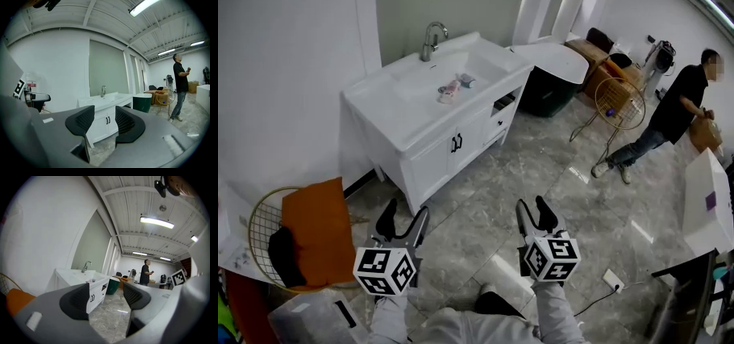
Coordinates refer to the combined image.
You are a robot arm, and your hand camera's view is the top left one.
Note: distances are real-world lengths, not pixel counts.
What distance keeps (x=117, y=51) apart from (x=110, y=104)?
2.035 metres

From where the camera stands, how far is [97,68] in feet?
4.282

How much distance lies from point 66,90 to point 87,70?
1.881 ft

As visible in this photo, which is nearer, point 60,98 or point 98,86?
point 60,98

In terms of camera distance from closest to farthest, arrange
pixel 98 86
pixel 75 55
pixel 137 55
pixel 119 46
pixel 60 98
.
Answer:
pixel 60 98 → pixel 75 55 → pixel 98 86 → pixel 119 46 → pixel 137 55

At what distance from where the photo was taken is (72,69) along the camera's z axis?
2.895ft

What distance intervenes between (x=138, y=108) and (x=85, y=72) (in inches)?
66.44

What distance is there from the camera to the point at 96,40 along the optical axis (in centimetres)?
134.0

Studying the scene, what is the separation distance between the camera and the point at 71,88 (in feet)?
2.768

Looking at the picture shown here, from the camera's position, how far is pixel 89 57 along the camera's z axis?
1218 mm

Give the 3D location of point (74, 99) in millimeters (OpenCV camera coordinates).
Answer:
(-593, 327, 848)

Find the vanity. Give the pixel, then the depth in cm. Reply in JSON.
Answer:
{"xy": [105, 100], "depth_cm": 102.6}

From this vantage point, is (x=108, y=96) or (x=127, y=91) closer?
(x=108, y=96)

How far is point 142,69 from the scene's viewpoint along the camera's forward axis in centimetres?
267.6

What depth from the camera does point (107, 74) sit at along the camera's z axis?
1450 mm

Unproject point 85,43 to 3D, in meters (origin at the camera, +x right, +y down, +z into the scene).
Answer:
(-0.516, -0.993, 1.036)

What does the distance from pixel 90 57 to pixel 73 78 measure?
28.24 inches

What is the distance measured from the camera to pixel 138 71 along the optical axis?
2.346 meters
